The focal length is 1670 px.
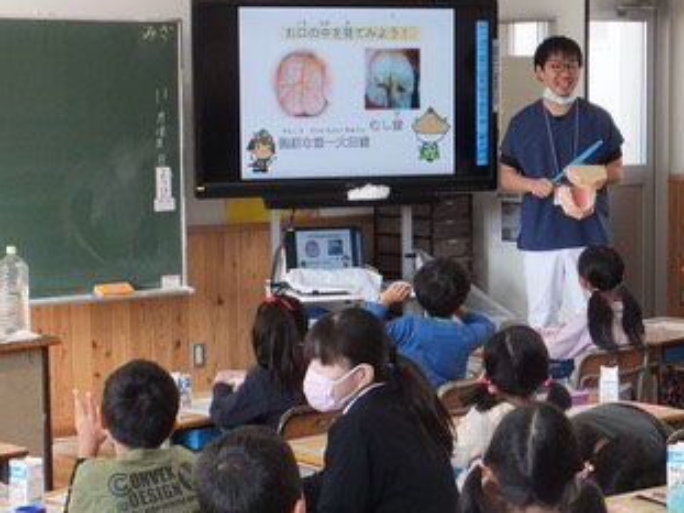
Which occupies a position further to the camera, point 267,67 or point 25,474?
point 267,67

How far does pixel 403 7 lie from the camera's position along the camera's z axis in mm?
9487

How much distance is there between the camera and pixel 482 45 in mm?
9624

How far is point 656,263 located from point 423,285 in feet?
17.2

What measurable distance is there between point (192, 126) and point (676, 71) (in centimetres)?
379

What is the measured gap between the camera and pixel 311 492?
15.3ft

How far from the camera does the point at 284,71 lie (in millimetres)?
9279

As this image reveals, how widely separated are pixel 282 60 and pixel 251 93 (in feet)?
0.84

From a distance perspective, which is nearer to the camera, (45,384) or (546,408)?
(546,408)

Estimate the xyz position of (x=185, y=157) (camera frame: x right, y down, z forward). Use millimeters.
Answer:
(-876, -556, 9479)

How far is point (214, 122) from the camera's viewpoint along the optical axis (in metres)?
9.15

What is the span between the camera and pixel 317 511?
4.36 m

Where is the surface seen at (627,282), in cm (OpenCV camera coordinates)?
(199, 18, 1154)

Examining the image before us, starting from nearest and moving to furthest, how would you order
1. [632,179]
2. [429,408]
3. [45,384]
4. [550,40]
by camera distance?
[429,408]
[45,384]
[550,40]
[632,179]

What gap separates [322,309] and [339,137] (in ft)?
3.18

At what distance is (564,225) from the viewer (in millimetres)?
9049

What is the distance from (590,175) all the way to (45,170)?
287 cm

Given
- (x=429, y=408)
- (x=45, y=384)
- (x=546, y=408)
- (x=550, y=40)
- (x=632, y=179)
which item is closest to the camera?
(x=546, y=408)

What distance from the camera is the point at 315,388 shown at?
455 cm

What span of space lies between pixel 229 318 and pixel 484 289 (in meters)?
1.75

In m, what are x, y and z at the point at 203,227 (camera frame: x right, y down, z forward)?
(-0.81, -0.17, 9.80)

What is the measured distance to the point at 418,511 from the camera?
439 cm
